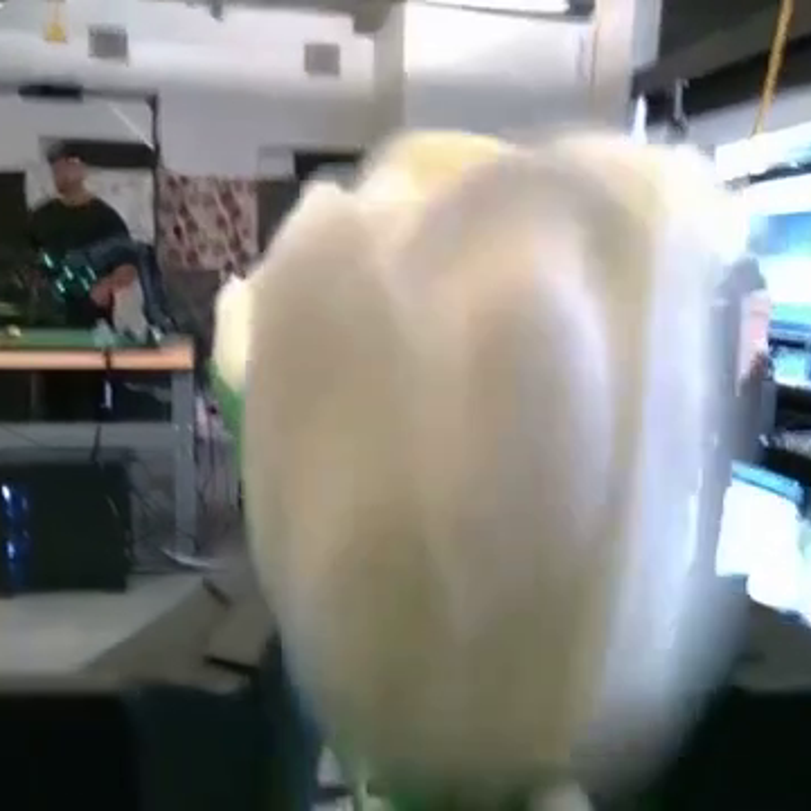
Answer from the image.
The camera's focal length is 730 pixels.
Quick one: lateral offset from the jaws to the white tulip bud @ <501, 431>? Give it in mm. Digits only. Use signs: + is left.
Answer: -3
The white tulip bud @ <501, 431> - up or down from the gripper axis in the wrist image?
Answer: up
